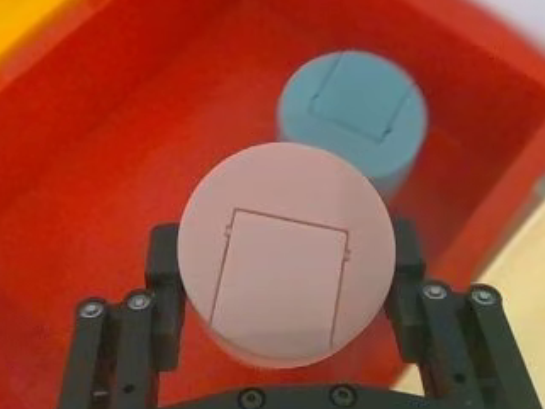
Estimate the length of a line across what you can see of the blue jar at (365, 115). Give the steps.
Physical size ≈ 4.8 cm
Endpoints: (293, 77), (420, 145)
Apparent size = √((420 − 293)² + (145 − 77)²) = 144 px
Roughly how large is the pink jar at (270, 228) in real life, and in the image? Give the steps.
Physical size ≈ 4.9 cm
Endpoints: (224, 159), (347, 343)
Apparent size = √((347 − 224)² + (343 − 159)²) = 221 px
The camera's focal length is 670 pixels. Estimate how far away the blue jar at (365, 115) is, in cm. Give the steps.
Distance = focal length × physical size ÷ apparent size = 670 × 4.8 ÷ 144 = 22.3 cm
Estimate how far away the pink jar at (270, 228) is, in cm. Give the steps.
Distance = focal length × physical size ÷ apparent size = 670 × 4.9 ÷ 221 = 14.9 cm
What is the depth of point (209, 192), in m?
0.155
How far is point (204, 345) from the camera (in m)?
0.266
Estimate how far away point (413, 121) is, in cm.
21.9
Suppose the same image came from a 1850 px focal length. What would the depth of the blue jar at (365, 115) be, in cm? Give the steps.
Distance = focal length × physical size ÷ apparent size = 1850 × 4.8 ÷ 144 = 61.7 cm
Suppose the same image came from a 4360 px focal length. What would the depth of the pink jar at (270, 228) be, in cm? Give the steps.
Distance = focal length × physical size ÷ apparent size = 4360 × 4.9 ÷ 221 = 96.7 cm
